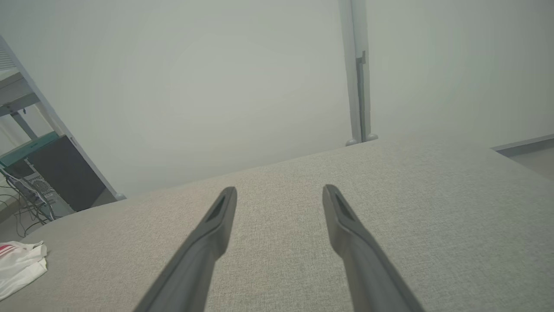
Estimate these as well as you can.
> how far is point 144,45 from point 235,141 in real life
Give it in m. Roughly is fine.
0.36 m
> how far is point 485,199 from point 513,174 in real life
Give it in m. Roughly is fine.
0.07 m
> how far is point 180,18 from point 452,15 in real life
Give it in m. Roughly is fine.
0.69 m
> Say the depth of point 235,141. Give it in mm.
726 mm
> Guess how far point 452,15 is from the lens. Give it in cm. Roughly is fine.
52 cm
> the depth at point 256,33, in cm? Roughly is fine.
56 cm
